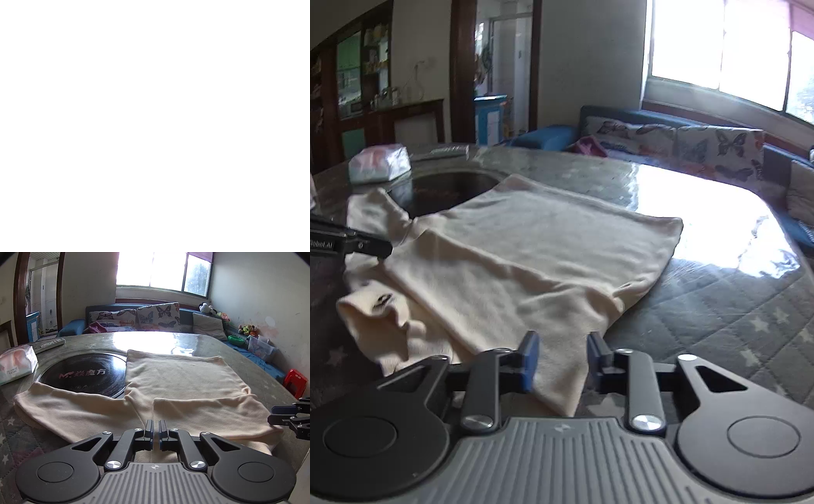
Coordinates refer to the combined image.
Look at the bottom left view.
Compute the depth of the cream long-sleeved garment located at (x=184, y=378) in camera coordinates. Answer in cm. Roughly is fine.
30 cm

What's the depth to the remote located at (x=48, y=345)? Answer in cm. Roughly is fine.
41 cm

If I'm looking through this camera, how far away is the black round hob plate located at (x=87, y=374)? Answer in cm. Roughly is fine.
31 cm

If you measured from the camera, would the spot at pixel (x=36, y=382) or the spot at pixel (x=265, y=308) be closer?
the spot at pixel (x=36, y=382)

Report the point-to-point distance between the cream long-sleeved garment located at (x=184, y=378) and the remote located at (x=48, y=345). Answer in cm. Roughly is fine.
48 cm

depth of the spot at pixel (x=278, y=368)
Answer in cm. Roughly is fine.
145 cm

Judge whether the spot at pixel (x=189, y=420) lies more than 40 cm away from the camera.
no

